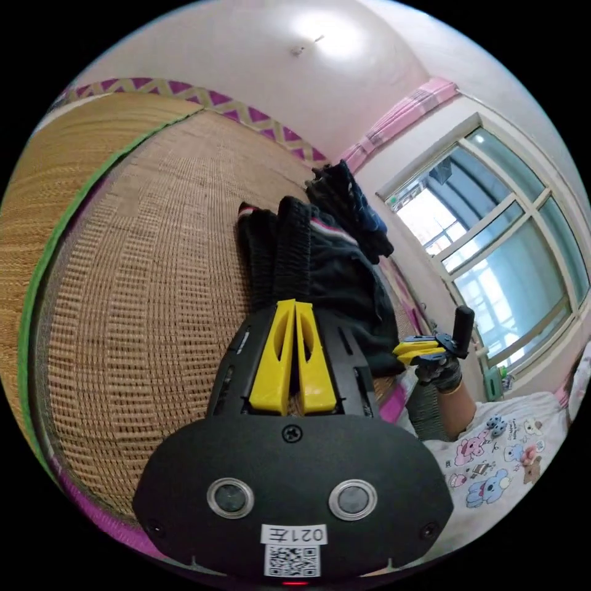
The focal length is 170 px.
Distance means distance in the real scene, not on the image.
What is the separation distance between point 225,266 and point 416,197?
563.4cm

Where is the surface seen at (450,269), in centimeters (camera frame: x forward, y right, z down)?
(115.9, 132.7, -26.9)

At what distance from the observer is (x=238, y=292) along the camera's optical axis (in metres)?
0.220

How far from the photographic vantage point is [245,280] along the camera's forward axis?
23.8 centimetres

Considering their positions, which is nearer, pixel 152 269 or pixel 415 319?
pixel 152 269

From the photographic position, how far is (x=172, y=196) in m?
0.209

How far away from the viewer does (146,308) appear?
131mm

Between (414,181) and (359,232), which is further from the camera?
(414,181)

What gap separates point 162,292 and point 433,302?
1595 millimetres

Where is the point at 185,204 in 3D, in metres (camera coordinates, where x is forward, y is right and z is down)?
(0.223, -0.186, -0.157)

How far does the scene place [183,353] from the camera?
14.0cm

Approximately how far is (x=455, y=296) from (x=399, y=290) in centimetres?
69.6

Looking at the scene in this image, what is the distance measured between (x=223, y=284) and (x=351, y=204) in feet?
1.832

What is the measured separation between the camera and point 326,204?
1.870 ft

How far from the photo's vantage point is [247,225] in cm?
24.9

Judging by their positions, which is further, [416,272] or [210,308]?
[416,272]

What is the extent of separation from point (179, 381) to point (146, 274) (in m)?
0.118

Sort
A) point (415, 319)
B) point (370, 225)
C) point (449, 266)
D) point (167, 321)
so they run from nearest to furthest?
point (167, 321) → point (370, 225) → point (415, 319) → point (449, 266)

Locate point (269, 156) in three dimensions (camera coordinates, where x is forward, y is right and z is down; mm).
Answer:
(742, -161, -773)

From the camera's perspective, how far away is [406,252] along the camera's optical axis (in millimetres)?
1312

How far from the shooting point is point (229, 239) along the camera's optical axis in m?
0.255

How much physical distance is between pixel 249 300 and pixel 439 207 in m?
5.410

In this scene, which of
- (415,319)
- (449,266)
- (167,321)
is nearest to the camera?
(167,321)
